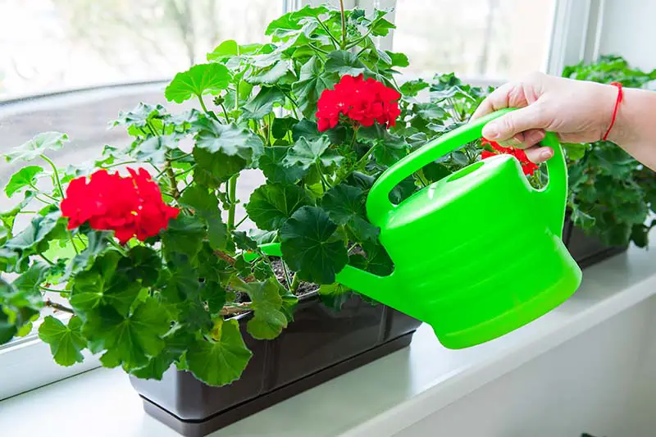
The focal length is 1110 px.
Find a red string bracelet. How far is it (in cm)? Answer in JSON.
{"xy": [614, 109], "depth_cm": 124.9}
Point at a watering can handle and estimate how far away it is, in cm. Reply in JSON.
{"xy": [452, 144], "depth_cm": 107.0}
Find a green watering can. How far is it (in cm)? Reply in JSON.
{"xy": [469, 243], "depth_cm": 104.0}
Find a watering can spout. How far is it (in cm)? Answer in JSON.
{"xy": [350, 277], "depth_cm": 113.0}
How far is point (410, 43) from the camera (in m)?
1.650
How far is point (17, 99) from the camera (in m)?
1.196
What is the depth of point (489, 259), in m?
1.041
